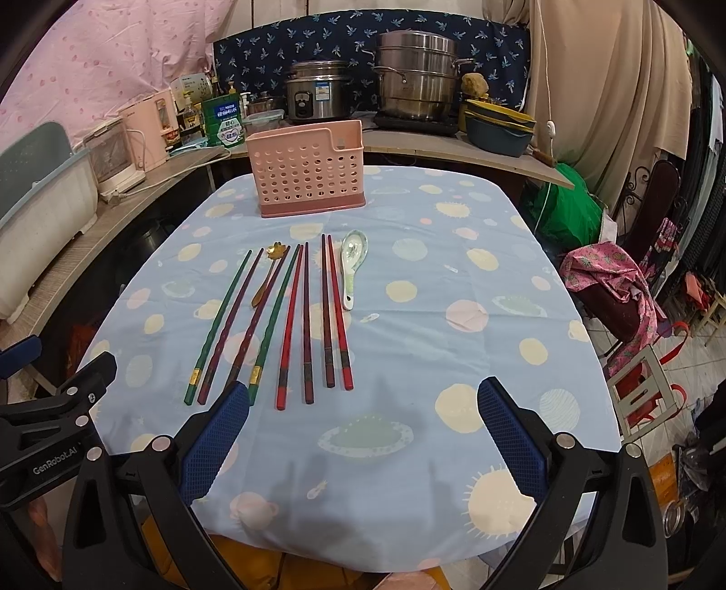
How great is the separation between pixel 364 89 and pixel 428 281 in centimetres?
114.8

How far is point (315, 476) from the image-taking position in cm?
18.7

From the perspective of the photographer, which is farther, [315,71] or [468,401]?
[315,71]

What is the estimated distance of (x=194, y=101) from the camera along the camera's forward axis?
0.836 meters

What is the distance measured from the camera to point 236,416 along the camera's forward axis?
0.097 meters

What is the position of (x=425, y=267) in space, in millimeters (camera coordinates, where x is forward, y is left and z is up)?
(349, -77, 47)

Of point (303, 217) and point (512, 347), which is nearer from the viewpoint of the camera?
point (512, 347)

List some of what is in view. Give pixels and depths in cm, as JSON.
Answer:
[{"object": "green tin", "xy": [226, 121], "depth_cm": 65.2}]

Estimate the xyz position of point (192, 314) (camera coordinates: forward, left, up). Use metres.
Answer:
(0.305, 0.216, -0.012)

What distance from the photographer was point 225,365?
0.257m

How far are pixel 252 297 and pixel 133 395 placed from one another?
19.3cm

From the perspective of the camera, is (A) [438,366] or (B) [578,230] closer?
(A) [438,366]

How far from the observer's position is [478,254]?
371mm

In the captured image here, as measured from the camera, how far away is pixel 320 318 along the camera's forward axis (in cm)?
29.8

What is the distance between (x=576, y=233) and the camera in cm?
75.2

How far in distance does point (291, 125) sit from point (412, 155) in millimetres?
559

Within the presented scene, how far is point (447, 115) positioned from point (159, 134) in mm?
954

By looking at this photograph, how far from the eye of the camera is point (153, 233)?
0.598 metres
